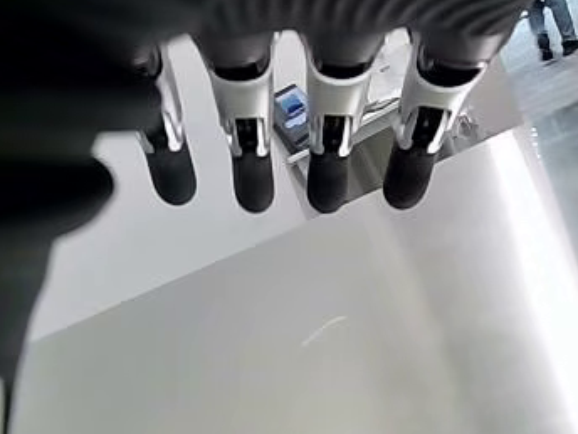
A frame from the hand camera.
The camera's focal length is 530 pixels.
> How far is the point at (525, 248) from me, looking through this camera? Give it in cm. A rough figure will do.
26
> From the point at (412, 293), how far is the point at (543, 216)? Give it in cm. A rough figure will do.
7
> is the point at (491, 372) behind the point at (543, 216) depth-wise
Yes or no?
no
